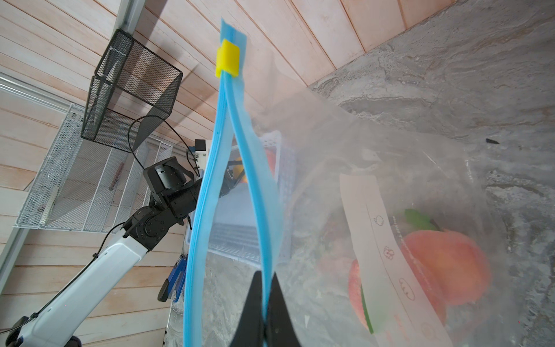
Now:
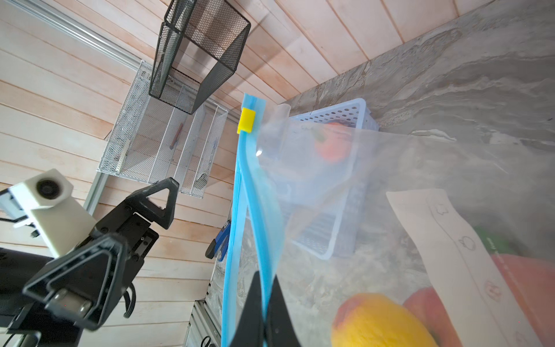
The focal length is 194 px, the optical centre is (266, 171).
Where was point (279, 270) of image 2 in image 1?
[231, 292]
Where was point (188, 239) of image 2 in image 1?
[136, 286]
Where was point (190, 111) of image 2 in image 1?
[131, 149]
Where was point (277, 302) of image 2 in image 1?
on the gripper
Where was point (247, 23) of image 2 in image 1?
[179, 73]
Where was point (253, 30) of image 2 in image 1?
[186, 77]
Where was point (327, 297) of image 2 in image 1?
hidden
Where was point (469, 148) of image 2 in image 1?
[352, 160]
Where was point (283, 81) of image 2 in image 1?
hidden
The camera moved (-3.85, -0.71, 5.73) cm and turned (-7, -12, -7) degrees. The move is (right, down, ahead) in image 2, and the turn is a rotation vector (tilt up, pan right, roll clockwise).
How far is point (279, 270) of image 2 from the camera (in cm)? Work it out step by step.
In image 1: (231, 292)
Lens distortion: small, but non-square pixels can throw off triangulation
Depth ≈ 44.2 cm
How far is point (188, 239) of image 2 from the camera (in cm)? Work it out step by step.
In image 1: (136, 286)
Lens distortion: small, but non-square pixels can throw off triangulation
Depth ≈ 76.5 cm
